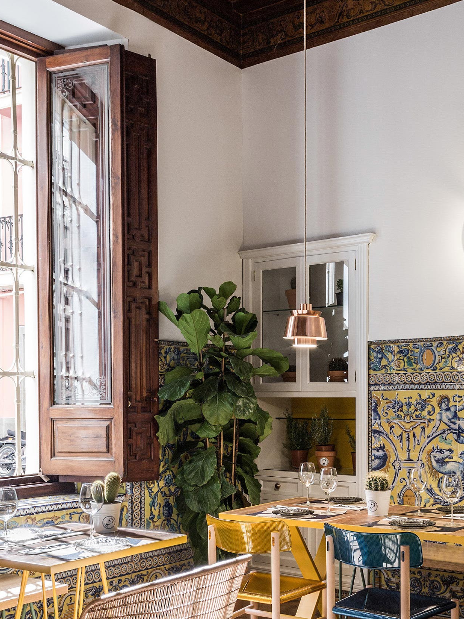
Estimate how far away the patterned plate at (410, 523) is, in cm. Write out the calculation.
Edge pixels: (386, 521), (434, 523)
Actual size ≈ 22.8 cm
Apparent size = √((434 − 386)² + (523 − 521)²) = 48 px
Focal length ≈ 760 px
Distance from the camera = focal length × actual size / apparent size = 760 × 22.8 / 48 = 361.0 cm
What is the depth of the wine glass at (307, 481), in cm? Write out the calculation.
Edge pixels: (313, 463), (306, 505)
Actual size ≈ 23.3 cm
Apparent size = √((313 − 306)² + (505 − 463)²) = 43 px
Distance from the camera = focal length × actual size / apparent size = 760 × 23.3 / 43 = 411.8 cm
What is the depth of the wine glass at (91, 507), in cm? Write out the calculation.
Edge pixels: (91, 483), (91, 538)
Actual size ≈ 25.7 cm
Apparent size = 538 − 483 = 55 px
Distance from the camera = focal length × actual size / apparent size = 760 × 25.7 / 55 = 355.1 cm
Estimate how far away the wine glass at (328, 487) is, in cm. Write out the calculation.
Edge pixels: (328, 466), (328, 504)
Actual size ≈ 21.0 cm
Apparent size = 504 − 466 = 38 px
Distance from the camera = focal length × actual size / apparent size = 760 × 21.0 / 38 = 420.0 cm
